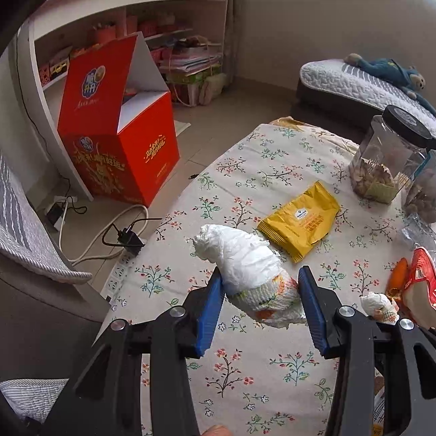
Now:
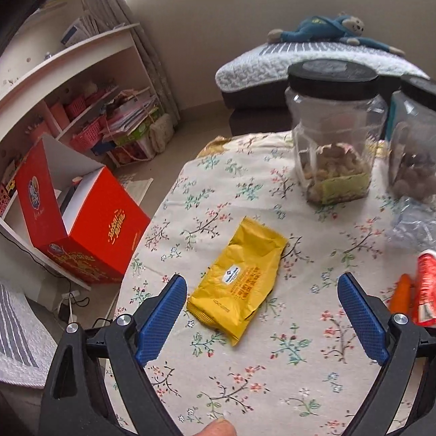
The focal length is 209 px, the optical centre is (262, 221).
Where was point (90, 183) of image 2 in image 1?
[151, 99]
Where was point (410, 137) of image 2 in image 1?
[429, 183]
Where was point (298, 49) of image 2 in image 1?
[371, 82]
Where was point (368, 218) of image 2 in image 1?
[388, 217]
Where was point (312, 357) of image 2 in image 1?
[344, 287]
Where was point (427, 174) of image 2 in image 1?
[430, 209]
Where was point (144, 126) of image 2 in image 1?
[201, 75]
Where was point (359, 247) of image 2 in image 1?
[380, 230]
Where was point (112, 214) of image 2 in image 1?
[156, 136]
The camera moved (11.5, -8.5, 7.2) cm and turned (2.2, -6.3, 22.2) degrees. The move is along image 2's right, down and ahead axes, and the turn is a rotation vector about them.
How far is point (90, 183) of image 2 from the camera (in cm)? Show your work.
In image 1: (151, 99)
Lens distortion: too large to triangulate
Depth ~ 42.9 cm
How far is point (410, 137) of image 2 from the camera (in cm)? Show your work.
In image 1: (429, 183)
Lens distortion: too large to triangulate
Depth ~ 17.3 cm
